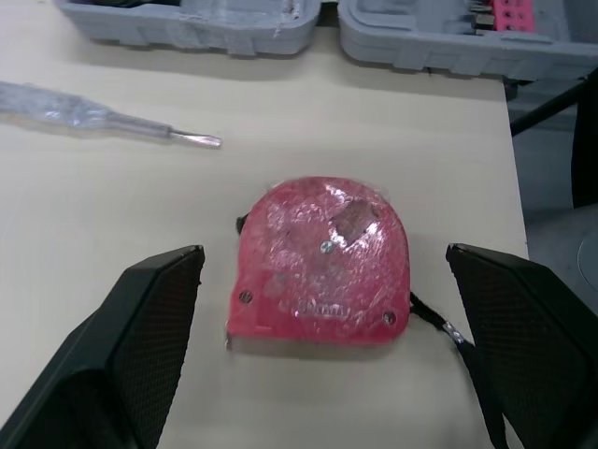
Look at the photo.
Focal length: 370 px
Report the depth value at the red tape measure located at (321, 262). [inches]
Roughly 4.9 inches from the viewpoint.
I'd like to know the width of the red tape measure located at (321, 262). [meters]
Looks like 0.058 meters.
